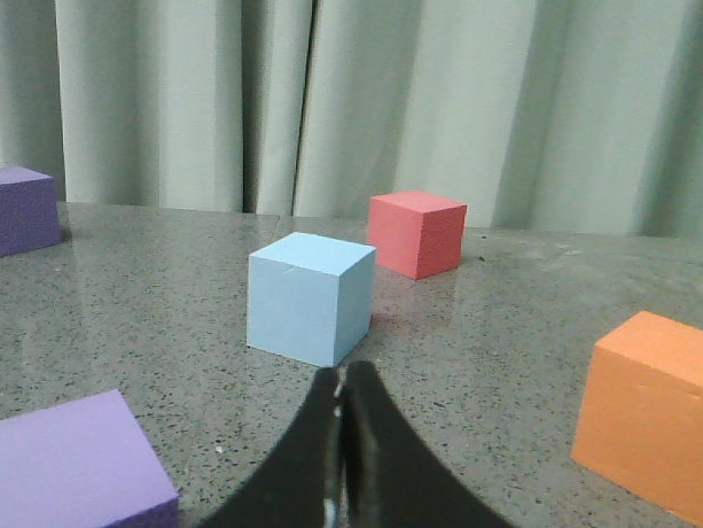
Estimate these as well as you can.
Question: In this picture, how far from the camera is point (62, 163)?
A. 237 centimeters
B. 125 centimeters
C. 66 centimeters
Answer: C

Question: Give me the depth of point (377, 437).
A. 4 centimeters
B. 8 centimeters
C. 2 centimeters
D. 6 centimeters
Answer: B

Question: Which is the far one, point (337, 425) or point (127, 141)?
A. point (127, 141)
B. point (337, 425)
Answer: A

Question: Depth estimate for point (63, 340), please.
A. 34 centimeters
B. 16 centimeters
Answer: A

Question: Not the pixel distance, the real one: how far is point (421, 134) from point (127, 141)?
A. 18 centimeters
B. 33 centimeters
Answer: B

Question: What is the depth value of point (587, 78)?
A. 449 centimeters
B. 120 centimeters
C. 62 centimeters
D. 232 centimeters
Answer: C

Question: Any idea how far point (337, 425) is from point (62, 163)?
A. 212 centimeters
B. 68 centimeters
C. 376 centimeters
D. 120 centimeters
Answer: B

